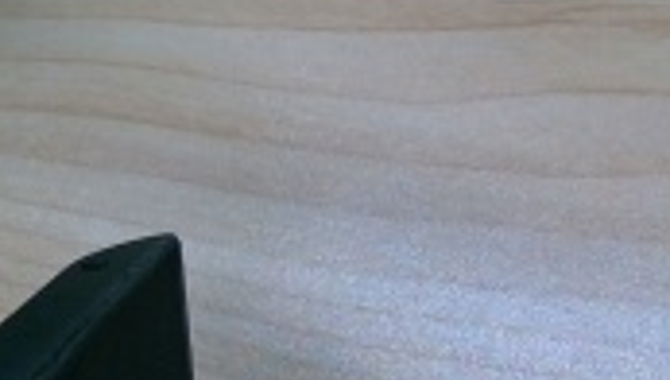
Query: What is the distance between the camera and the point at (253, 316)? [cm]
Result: About 12.4 cm from the camera.
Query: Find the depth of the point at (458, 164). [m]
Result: Close to 0.134 m.
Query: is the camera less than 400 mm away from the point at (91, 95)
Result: yes
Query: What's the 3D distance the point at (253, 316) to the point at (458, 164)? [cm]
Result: It's about 4.0 cm.
